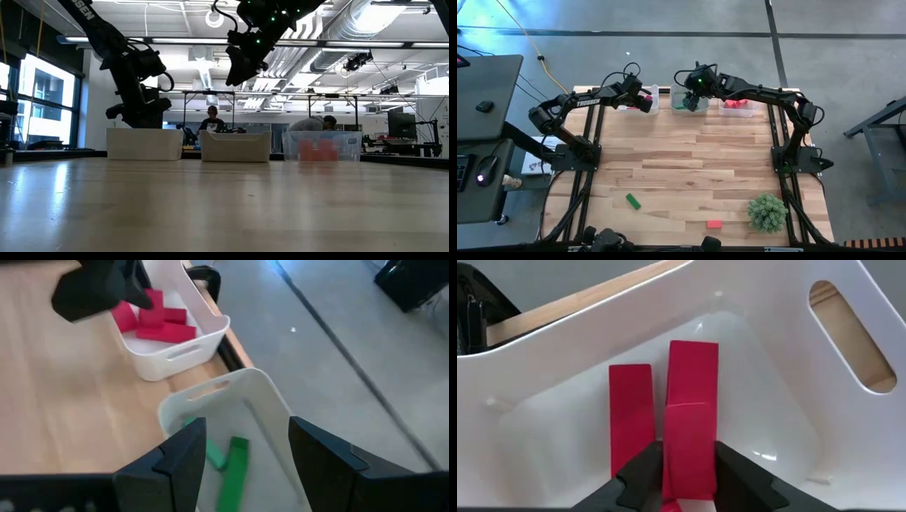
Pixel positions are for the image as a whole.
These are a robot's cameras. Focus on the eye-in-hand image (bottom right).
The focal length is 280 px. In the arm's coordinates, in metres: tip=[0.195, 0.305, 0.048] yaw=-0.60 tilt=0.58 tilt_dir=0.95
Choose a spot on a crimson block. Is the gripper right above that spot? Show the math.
Crimson block: pixel (691, 435)
Where the gripper would land: (690, 455)
Gap right in the picture ≈ -0.001 m
Gap up in the picture ≈ 0.007 m
Picture right, in the arm's axes = (cos(yaw), sin(yaw)) = (cos(-0.60), sin(-0.60)) = (0.825, -0.565)
Picture up, in the arm's axes = (-sin(yaw), cos(yaw)) = (0.565, 0.825)
Move = gap right * picture right + gap up * picture up = -0.001 * (0.825, -0.565) + 0.007 * (0.565, 0.825) = (0.003, 0.006) m
Goal = tip + move = (0.195, 0.305) + (0.003, 0.006) = (0.198, 0.311) m
Distance to move = sqrt(0.003^2 + 0.006^2) = 0.007 m
Lined up (within 0.02 m)? 0.007 < 0.02, so yes
